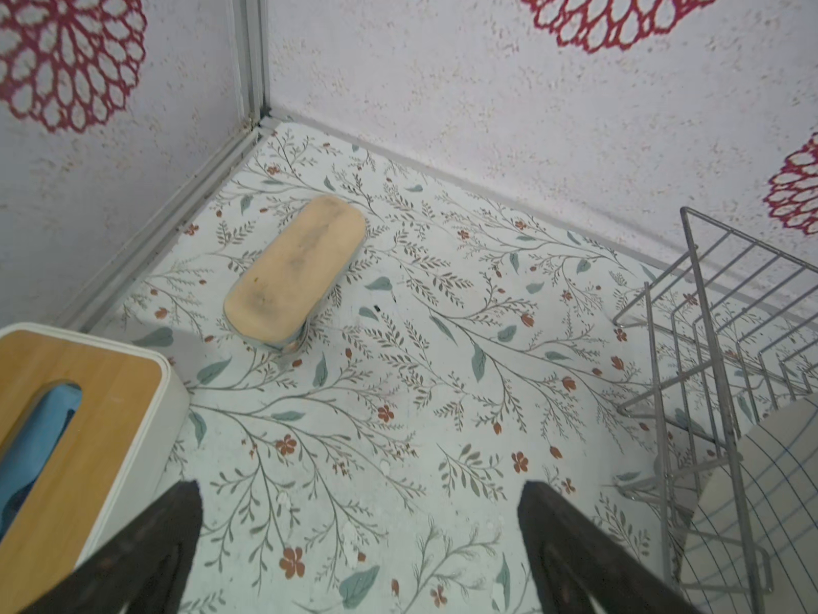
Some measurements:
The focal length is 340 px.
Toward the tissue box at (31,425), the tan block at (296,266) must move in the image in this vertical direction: down.
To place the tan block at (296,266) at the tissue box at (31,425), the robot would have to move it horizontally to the left in the image.
